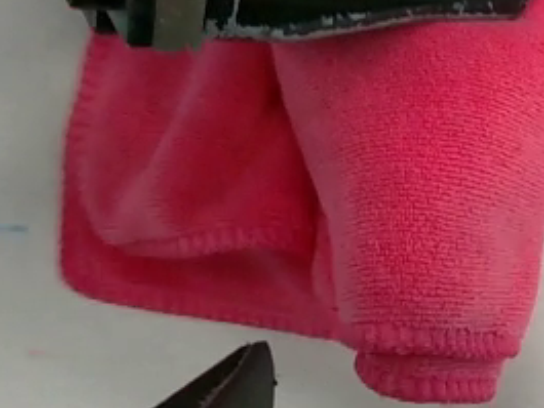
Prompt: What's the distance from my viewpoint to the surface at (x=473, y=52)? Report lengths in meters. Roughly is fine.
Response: 0.17 meters

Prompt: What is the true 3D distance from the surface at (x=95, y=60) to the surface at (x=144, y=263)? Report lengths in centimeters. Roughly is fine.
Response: 5 centimeters

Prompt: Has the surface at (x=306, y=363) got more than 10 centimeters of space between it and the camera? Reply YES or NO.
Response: YES

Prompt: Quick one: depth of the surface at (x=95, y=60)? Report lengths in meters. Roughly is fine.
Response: 0.22 meters

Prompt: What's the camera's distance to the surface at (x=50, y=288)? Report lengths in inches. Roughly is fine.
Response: 10 inches

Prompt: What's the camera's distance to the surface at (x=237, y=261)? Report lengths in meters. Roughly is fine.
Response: 0.22 meters

